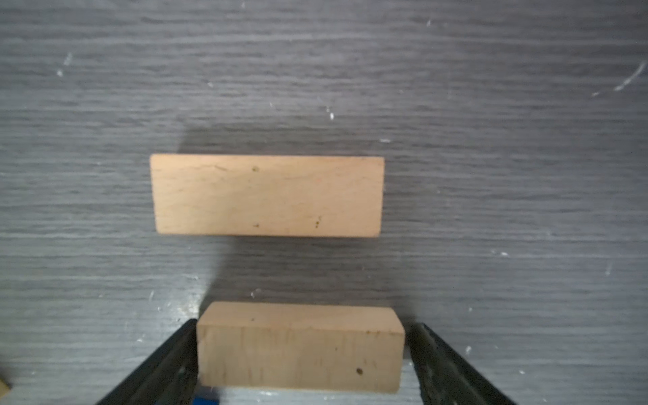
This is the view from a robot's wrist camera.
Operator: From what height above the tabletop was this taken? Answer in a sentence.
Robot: The lens's height over the tabletop is 8.5 centimetres.
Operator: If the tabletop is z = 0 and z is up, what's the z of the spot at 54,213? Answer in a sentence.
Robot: The spot at 54,213 is 0.0 centimetres above the tabletop.
